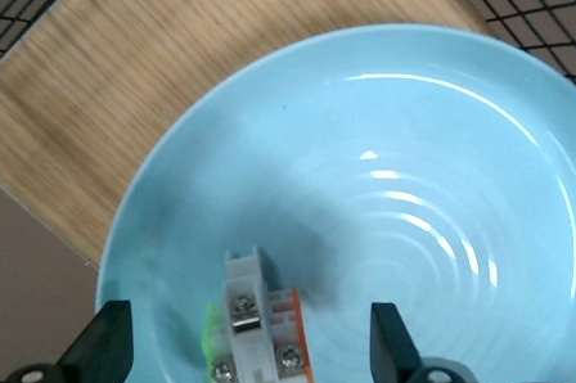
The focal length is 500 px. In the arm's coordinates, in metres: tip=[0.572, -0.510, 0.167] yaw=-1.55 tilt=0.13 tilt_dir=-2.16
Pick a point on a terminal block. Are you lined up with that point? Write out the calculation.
Terminal block: at (259, 363)
Going straight down, the gripper lands at: (250, 337)
Offset right in the picture ≈ 0.001 m
Offset up in the picture ≈ 0.006 m, ignoring height (the point only appears below the landing spot because of the viewpoint)
Picture right, in the arm's axes = (cos(yaw), sin(yaw)) = (cos(-1.55), sin(-1.55)) = (0.021, -1.000)
Picture up, in the arm's axes = (-sin(yaw), cos(yaw)) = (1.000, 0.021)
Move = offset right × picture right + offset up × picture up = 0.001 × (0.021, -1.000) + 0.006 × (1.000, 0.021) = (0.006, -0.001) m
Goal = tip + move = (0.572, -0.510) + (0.006, -0.001) = (0.578, -0.511) m
Distance to move = √(0.006² + (-0.001)²) = 0.006 m
Lined up (within 0.02 m)? 0.006 < 0.02, so yes
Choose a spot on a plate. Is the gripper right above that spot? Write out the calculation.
Plate: at (445, 197)
Going straight down, the gripper lands at: (250, 337)
Offset right in the picture ≈ 0.069 m
Offset up in the picture ≈ 0.043 m
Picture right, in the arm's axes = (cos(yaw), sin(yaw)) = (cos(-1.55), sin(-1.55)) = (0.021, -1.000)
Picture up, in the arm's axes = (-sin(yaw), cos(yaw)) = (1.000, 0.021)
Move = offset right × picture right + offset up × picture up = 0.069 × (0.021, -1.000) + 0.043 × (1.000, 0.021) = (0.044, -0.068) m
Goal = tip + move = (0.572, -0.510) + (0.044, -0.068) = (0.616, -0.578) m
Distance to move = √(0.044² + (-0.068)²) = 0.081 m
Lined up (within 0.02 m)? 0.081 ≥ 0.02, so no
